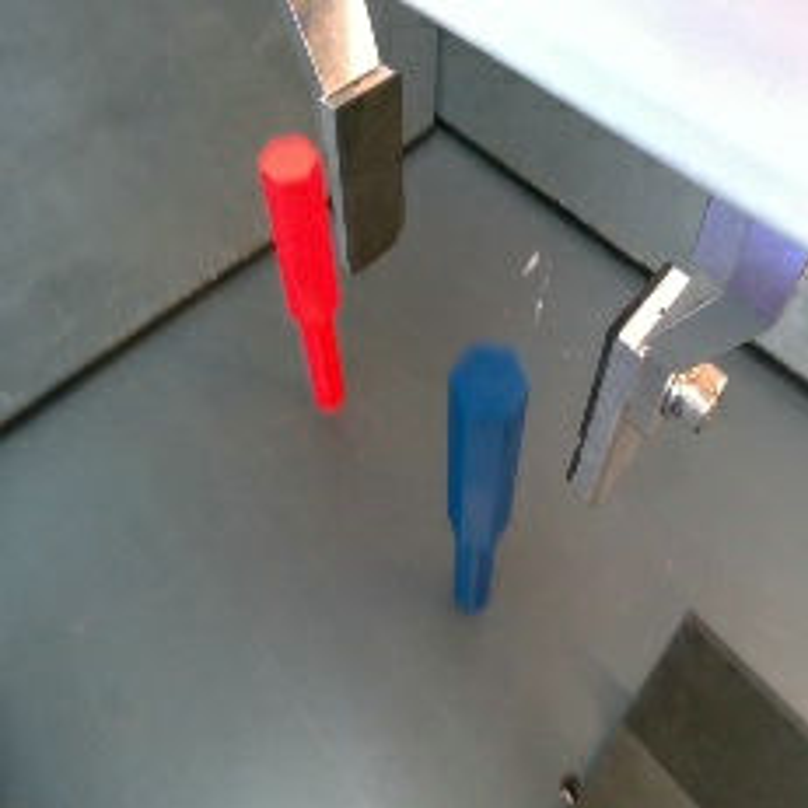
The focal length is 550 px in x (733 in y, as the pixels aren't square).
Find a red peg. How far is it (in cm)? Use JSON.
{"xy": [292, 169], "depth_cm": 19.9}
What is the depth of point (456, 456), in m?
0.17
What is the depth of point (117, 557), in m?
0.24
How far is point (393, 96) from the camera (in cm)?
12.1
